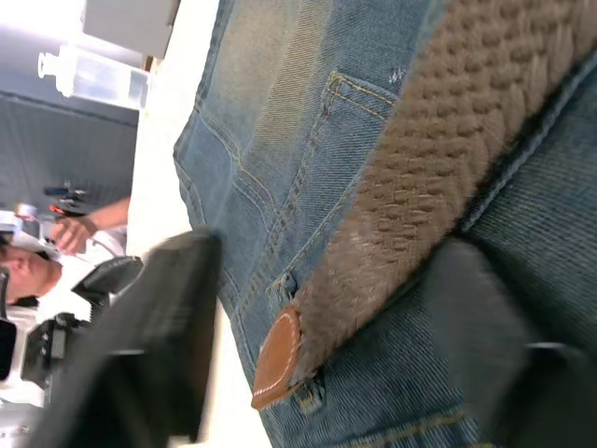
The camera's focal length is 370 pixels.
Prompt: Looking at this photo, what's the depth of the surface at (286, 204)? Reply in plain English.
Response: Its depth is about 18.0 centimeters.

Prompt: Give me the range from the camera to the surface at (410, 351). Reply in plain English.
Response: 10.1 centimeters.

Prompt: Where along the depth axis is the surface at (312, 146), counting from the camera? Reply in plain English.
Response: Roughly 16.5 centimeters.

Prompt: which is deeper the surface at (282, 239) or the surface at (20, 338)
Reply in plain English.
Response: The surface at (20, 338), I'd say.

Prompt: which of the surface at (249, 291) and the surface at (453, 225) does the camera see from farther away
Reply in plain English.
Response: The surface at (249, 291) lies farther out.

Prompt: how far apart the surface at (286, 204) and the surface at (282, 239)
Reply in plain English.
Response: They're about 1.7 centimeters apart.

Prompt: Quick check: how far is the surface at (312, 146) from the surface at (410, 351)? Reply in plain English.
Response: The distance is about 9.8 centimeters.

